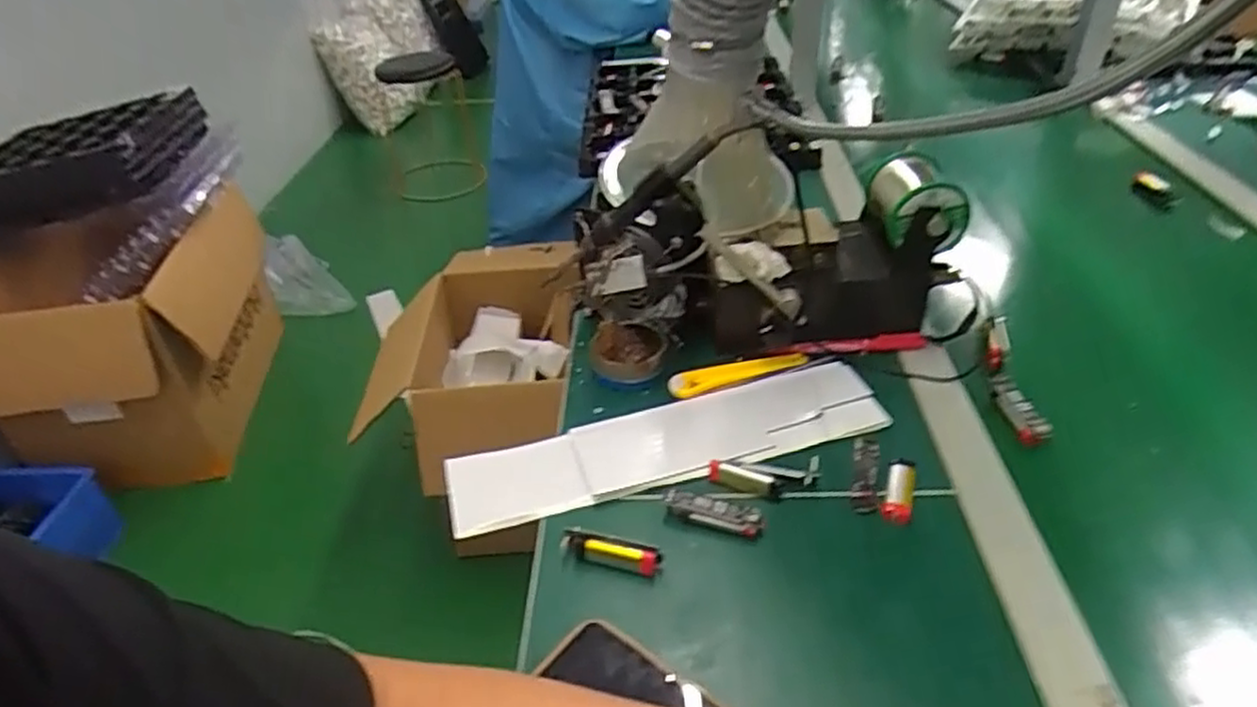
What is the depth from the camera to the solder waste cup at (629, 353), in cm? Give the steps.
Opposite edges: (589, 347), (670, 347)
Physical span across the view ≈ 7.0 cm
Span in pixels = 670 - 589 = 81 px
Focal length ≈ 750 px
Distance from the camera = focal length * physical span / span in pixels = 750 * 7.0 / 81 = 64.8 cm
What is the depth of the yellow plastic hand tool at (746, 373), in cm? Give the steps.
Opposite edges: (669, 391), (809, 356)
Physical span across the view ≈ 12.4 cm
Span in pixels = sqrt((809 - 669)^2 + (391 - 356)^2) = 144 px
Distance from the camera = focal length * physical span / span in pixels = 750 * 12.4 / 144 = 64.6 cm
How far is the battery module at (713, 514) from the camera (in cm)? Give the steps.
Opposite edges: (664, 501), (763, 526)
Physical span across the view ≈ 7.1 cm
Span in pixels = sqrt((763 - 664)^2 + (526 - 501)^2) = 102 px
Distance from the camera = focal length * physical span / span in pixels = 750 * 7.1 / 102 = 52.2 cm
